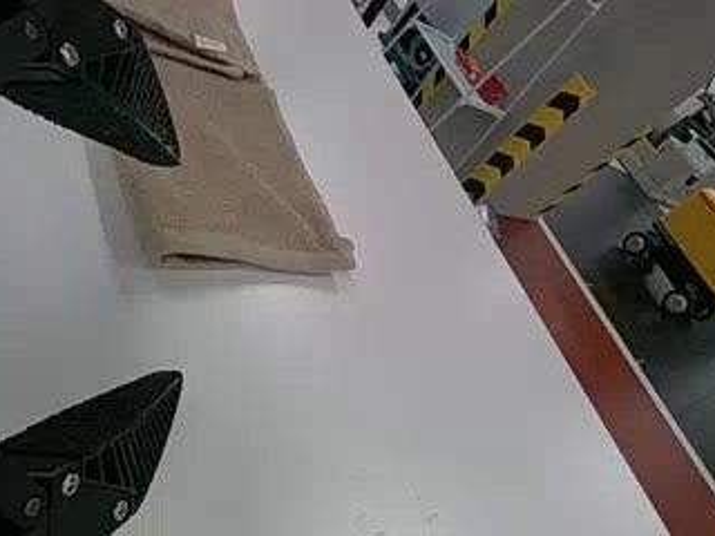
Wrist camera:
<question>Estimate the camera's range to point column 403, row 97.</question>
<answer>Looks like 675 mm.</answer>
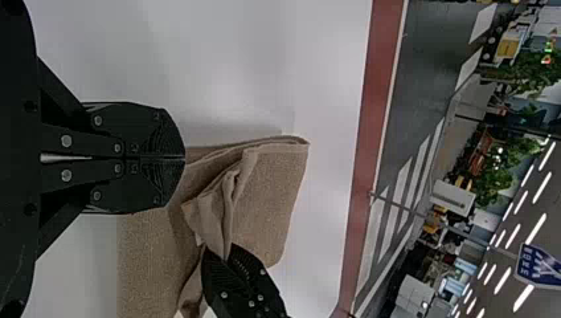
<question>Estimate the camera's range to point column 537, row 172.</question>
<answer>Looks like 7629 mm.</answer>
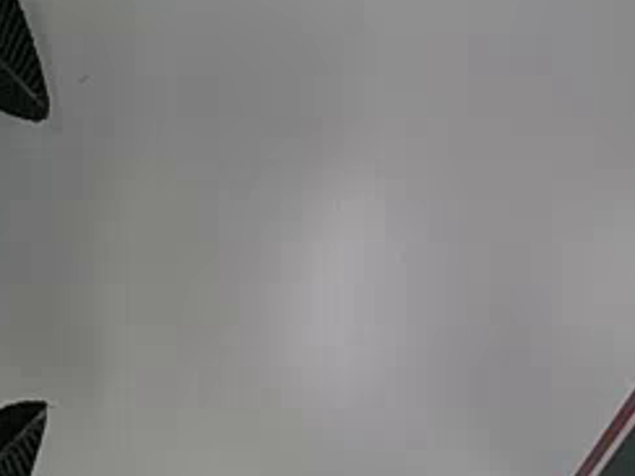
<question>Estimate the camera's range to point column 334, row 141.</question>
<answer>Looks like 239 mm.</answer>
